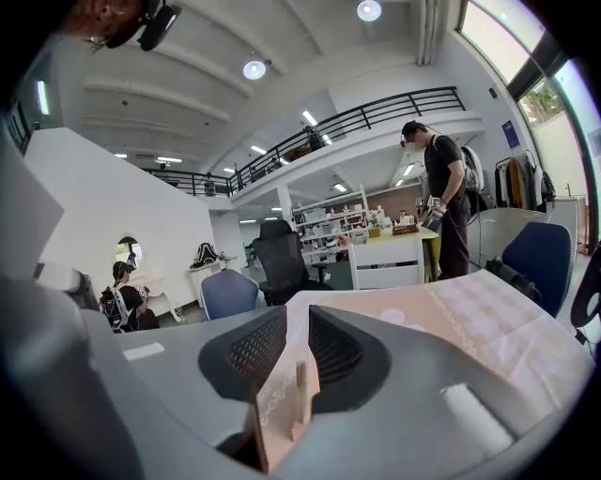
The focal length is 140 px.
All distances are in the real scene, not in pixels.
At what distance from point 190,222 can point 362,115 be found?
4.631 meters

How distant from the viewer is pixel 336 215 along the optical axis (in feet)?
10.807

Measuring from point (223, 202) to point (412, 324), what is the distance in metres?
5.548

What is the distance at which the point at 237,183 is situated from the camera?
5.058 m

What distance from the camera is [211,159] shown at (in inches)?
228.08

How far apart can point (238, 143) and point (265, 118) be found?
1549 millimetres

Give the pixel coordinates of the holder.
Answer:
(299, 386)

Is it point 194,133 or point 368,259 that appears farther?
point 194,133

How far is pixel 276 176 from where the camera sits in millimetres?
3749

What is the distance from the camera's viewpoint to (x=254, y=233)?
7.168 m

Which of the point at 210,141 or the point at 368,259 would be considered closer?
the point at 368,259

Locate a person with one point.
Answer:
(445, 197)

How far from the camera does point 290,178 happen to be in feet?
11.967

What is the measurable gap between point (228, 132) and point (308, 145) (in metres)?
3.778

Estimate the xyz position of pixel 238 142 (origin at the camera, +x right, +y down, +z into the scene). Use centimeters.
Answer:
(-252.3, -390.7, 490.1)

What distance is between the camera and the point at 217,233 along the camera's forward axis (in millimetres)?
5249

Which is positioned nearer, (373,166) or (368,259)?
(368,259)

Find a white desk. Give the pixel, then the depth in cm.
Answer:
(395, 261), 60.2 cm

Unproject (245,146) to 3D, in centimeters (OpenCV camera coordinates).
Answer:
(-243.4, -408.1, 552.2)

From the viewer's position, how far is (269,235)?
1.440 m
